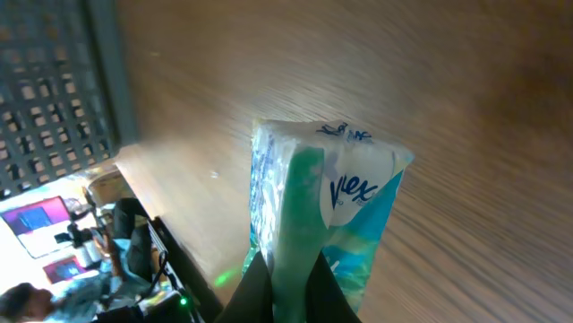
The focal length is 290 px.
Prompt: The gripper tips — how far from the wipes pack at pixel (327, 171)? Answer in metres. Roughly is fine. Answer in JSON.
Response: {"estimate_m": 0.05}

